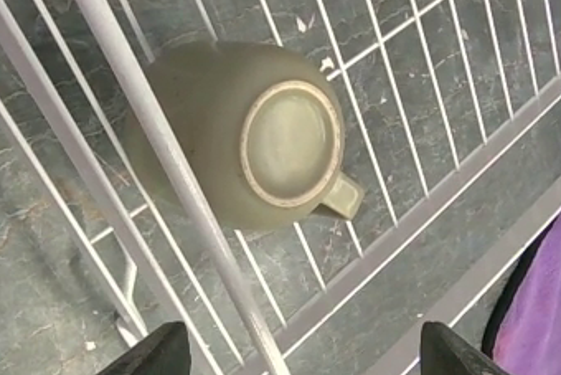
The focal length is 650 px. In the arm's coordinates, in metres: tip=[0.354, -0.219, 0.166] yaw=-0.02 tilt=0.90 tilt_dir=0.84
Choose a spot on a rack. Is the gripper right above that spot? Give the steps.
Rack: pixel (253, 314)
Where the gripper would land: (273, 317)
Offset right in the image ≈ -0.006 m
Offset up in the image ≈ 0.002 m
Image right, in the arm's axes = (cos(yaw), sin(yaw)) = (cos(-0.02), sin(-0.02)) = (1.000, -0.020)
Image up, in the arm's axes = (-sin(yaw), cos(yaw)) = (0.020, 1.000)
Move = offset right × image right + offset up × image up = -0.006 × (1.000, -0.020) + 0.002 × (0.020, 1.000) = (-0.006, 0.002) m
Goal = tip + move = (0.354, -0.219) + (-0.006, 0.002) = (0.348, -0.217) m
Length of the move = √((-0.006)² + 0.002²) = 0.006 m
Lined up (within 0.02 m)? 0.006 < 0.02, so yes
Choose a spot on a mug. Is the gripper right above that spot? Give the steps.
Mug: pixel (253, 111)
Where the gripper would land: (273, 317)
Offset right in the image ≈ 0.024 m, ignoring height (the point only appears left of the landing spot because of the viewpoint)
Offset up in the image ≈ 0.047 m
Image right, in the arm's axes = (cos(yaw), sin(yaw)) = (cos(-0.02), sin(-0.02)) = (1.000, -0.020)
Image up, in the arm's axes = (-sin(yaw), cos(yaw)) = (0.020, 1.000)
Move = offset right × image right + offset up × image up = 0.024 × (1.000, -0.020) + 0.047 × (0.020, 1.000) = (0.025, 0.047) m
Goal = tip + move = (0.354, -0.219) + (0.025, 0.047) = (0.379, -0.172) m
Length of the move = √(0.025² + 0.047²) = 0.053 m
Lined up (within 0.02 m)? 0.053 ≥ 0.02, so no
